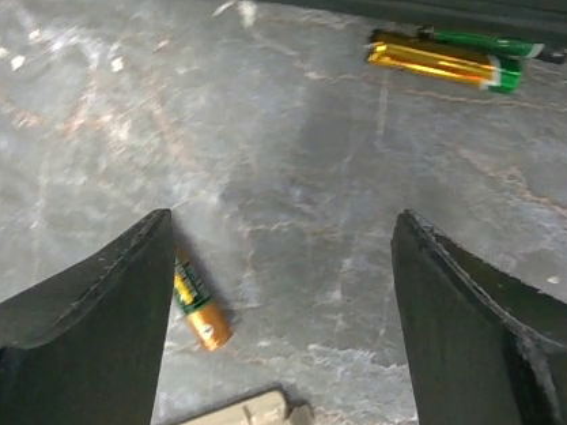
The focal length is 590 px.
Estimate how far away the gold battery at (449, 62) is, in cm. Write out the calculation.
Actual size: about 4.2 cm
Edge pixels: (370, 45), (519, 78)
Size in the image = sqrt((519 - 370)^2 + (78 - 45)^2) = 153 px
Depth = focal length * actual size / size in the image = 590 * 4.2 / 153 = 16.2 cm
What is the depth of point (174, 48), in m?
0.176
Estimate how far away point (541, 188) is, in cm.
17.4
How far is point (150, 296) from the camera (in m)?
0.122
